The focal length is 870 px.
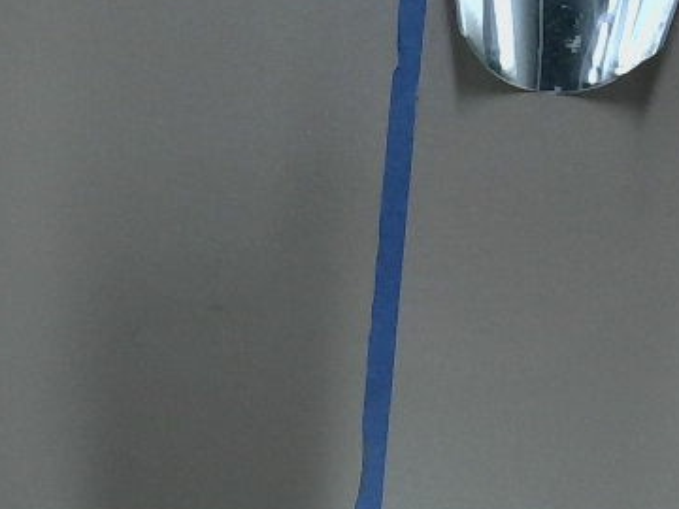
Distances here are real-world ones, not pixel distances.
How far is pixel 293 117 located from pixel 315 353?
0.086m

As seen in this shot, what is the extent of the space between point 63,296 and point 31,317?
14mm

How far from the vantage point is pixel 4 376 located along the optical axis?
0.333 m

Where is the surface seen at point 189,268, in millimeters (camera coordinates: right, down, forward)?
(-55, 5, 325)

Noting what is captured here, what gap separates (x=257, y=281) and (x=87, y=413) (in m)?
0.080

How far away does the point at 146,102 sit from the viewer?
327mm

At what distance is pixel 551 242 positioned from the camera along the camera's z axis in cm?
30.9

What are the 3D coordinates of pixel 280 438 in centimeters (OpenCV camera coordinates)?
(-2.2, 6.8, 32.1)

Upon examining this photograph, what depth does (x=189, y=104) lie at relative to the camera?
0.325 metres

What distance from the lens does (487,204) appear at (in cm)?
31.2

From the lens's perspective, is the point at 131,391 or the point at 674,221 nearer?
the point at 674,221

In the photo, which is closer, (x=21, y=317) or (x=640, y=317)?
(x=640, y=317)

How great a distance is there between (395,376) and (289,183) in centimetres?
8.0

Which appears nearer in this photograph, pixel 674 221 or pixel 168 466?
pixel 674 221

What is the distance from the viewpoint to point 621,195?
0.305 metres

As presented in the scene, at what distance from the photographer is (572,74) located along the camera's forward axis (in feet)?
0.971

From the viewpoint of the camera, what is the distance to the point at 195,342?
0.325 metres

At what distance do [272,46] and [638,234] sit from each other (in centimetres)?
14.8

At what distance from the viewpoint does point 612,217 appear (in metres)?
0.306

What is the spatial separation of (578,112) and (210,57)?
0.134 meters

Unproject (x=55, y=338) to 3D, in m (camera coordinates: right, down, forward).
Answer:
(-0.105, 0.031, 0.331)
